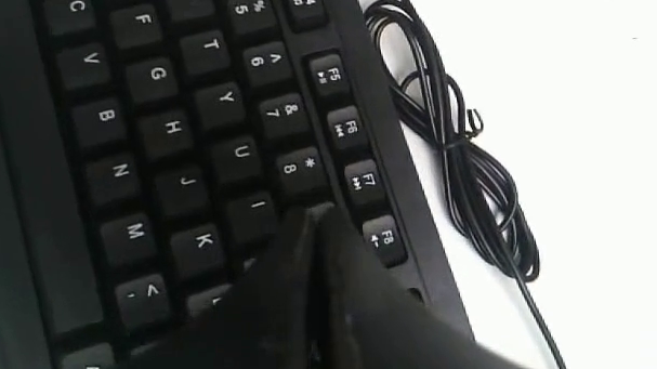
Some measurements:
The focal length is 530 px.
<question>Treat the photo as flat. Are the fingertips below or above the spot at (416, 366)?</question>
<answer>above</answer>
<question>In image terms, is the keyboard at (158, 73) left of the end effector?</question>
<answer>yes</answer>
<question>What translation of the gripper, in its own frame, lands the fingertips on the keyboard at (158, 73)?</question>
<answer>left by 5.0 cm, up by 3.0 cm, forward by 6.8 cm</answer>
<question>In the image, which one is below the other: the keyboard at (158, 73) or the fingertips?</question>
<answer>the fingertips</answer>
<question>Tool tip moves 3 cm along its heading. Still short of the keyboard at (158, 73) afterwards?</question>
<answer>yes</answer>
